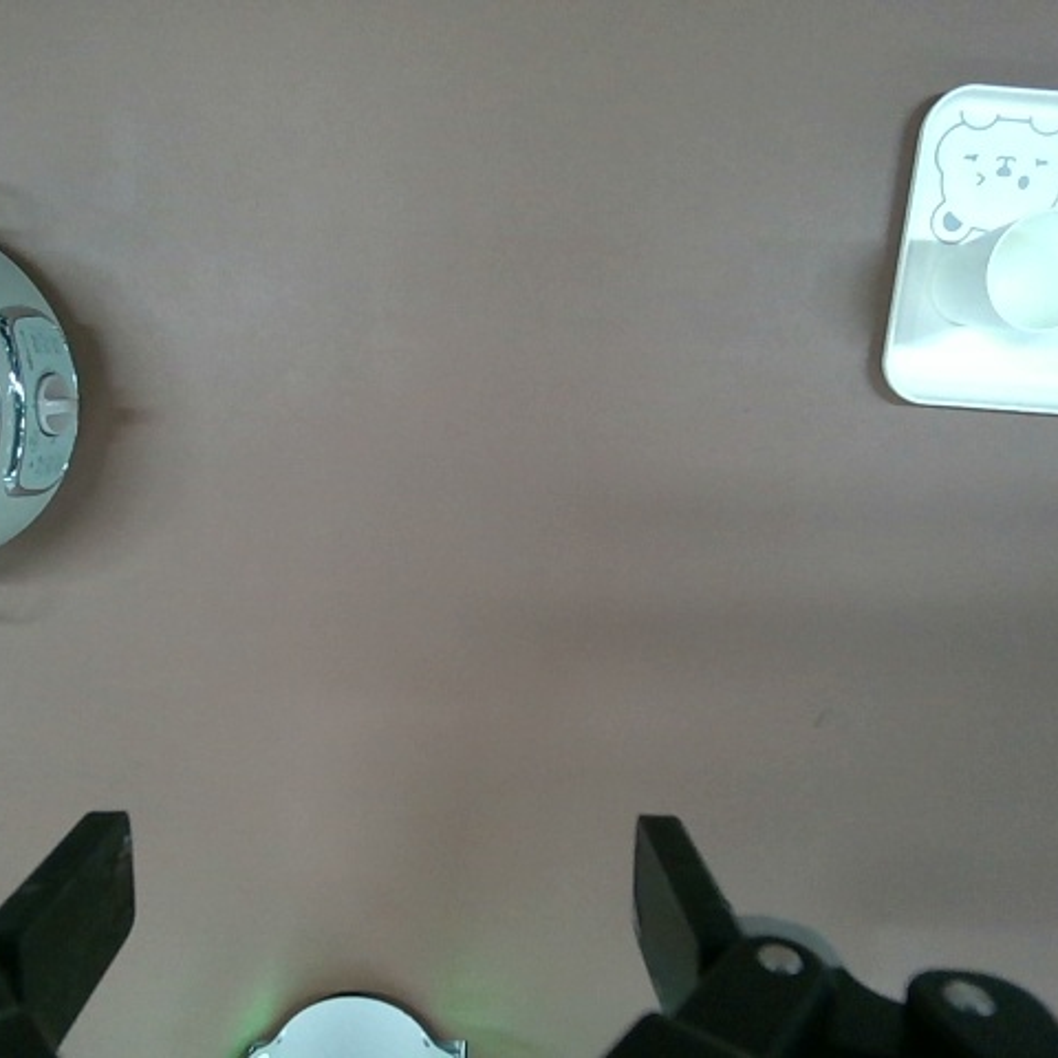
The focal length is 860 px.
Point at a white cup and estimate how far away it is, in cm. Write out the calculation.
Pixel: (1034, 274)
Endpoints: (1002, 228), (1039, 329)
Apparent size = √((1039 − 1002)² + (329 − 228)²) = 108 px
Actual size ≈ 7.1 cm
Distance from the camera = focal length × actual size / apparent size = 860 × 7.1 / 108 = 56.5 cm
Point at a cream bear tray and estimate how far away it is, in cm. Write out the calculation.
Pixel: (1006, 155)
Endpoints: (1007, 407), (1031, 91)
Apparent size = √((1031 − 1007)² + (407 − 91)²) = 317 px
Actual size ≈ 22.2 cm
Distance from the camera = focal length × actual size / apparent size = 860 × 22.2 / 317 = 60.2 cm
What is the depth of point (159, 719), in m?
0.68
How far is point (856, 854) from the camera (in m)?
0.71
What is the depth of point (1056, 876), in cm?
71.5
